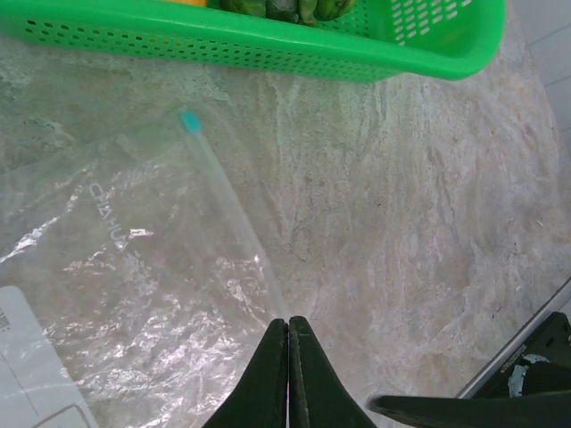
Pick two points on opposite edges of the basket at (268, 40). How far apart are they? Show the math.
True size ≈ 31.4 cm
Edge pixels: (27, 41), (500, 41)
Size in the image = 500 - 27 = 473 px
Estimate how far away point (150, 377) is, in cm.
22.6
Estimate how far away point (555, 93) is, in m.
0.499
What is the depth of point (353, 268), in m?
0.297
